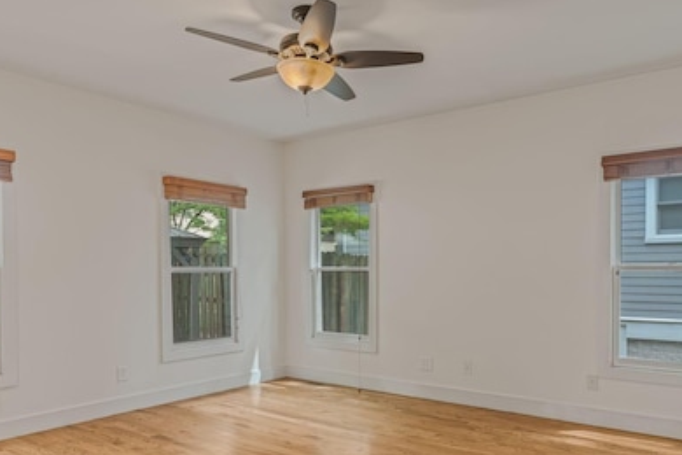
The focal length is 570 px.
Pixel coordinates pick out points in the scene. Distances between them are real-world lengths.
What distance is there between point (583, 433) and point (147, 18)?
4115 mm

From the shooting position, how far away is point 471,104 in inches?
202

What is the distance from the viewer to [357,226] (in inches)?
240

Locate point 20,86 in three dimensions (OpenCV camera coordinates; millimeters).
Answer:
(-2414, -1045, 4529)

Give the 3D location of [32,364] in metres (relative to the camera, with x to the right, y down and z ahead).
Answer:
(-2.37, 1.07, 4.43)

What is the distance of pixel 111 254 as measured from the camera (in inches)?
197

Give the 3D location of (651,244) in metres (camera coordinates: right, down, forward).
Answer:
(2.38, 0.13, 4.23)

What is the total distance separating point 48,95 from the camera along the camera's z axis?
15.4ft

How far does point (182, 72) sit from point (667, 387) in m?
4.31

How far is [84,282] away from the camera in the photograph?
481 centimetres

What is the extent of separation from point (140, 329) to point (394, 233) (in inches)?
101

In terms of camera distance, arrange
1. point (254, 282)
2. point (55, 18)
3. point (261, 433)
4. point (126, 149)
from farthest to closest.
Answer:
1. point (254, 282)
2. point (126, 149)
3. point (261, 433)
4. point (55, 18)

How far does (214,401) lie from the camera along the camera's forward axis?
535 cm

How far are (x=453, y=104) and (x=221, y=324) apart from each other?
319 centimetres

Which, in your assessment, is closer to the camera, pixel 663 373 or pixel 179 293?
pixel 663 373

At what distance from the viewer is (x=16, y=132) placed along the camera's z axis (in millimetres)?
4487

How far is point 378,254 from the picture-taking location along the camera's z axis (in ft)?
19.0

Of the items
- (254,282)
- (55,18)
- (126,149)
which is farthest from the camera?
(254,282)

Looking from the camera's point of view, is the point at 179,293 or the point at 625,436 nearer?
the point at 625,436

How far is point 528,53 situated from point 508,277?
1886 mm

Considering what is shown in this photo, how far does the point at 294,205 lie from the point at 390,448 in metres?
3.38

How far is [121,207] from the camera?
16.8 feet

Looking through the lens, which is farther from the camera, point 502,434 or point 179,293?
point 179,293
